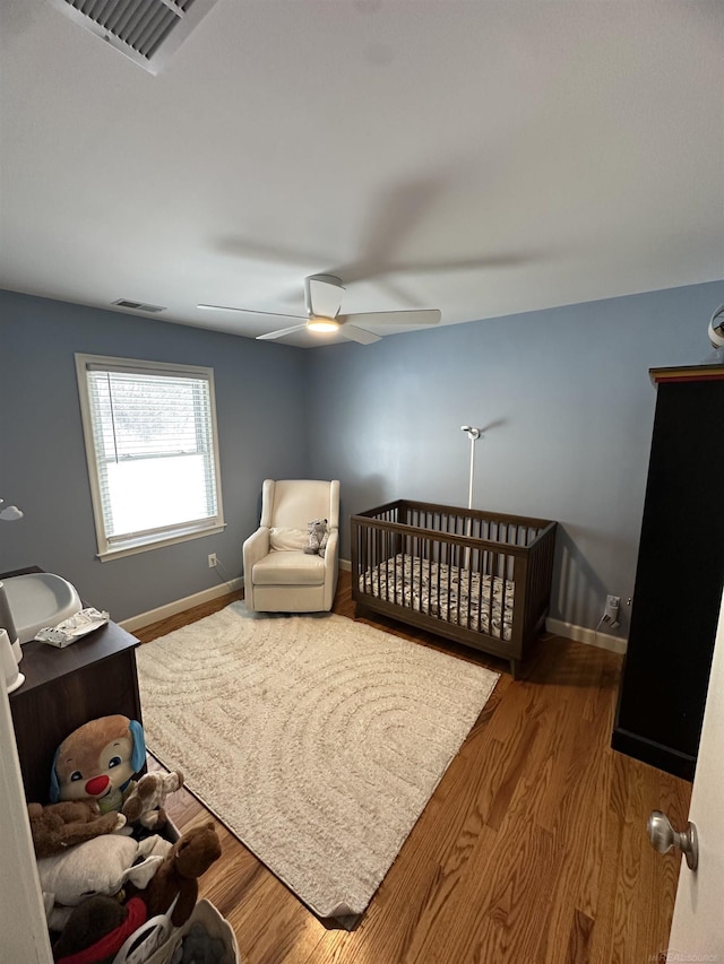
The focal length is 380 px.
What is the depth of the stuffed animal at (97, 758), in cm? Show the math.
Edge pixels: (102, 717), (102, 812)
Real size: about 28.2 cm
Size in the image = 812 - 717 = 95 px
Distance = focal length * real size / size in the image = 380 * 28.2 / 95 = 112.8 cm
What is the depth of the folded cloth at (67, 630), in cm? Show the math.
Edge pixels: (42, 643), (105, 611)
Real size: about 23.7 cm
Size in the image = sqrt((105 - 42)^2 + (643 - 611)^2) = 71 px
Distance = focal length * real size / size in the image = 380 * 23.7 / 71 = 126.8 cm
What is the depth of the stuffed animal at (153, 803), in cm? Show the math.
Edge pixels: (173, 771), (144, 828)
Real size: about 19.8 cm
Size in the image = sqrt((173 - 144)^2 + (828 - 771)^2) = 64 px
Distance = focal length * real size / size in the image = 380 * 19.8 / 64 = 117.6 cm
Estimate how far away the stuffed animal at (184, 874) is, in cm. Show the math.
Edge pixels: (214, 823), (147, 918)
Real size: about 30.3 cm
Size in the image = sqrt((214 - 147)^2 + (918 - 823)^2) = 116 px
Distance = focal length * real size / size in the image = 380 * 30.3 / 116 = 99.3 cm
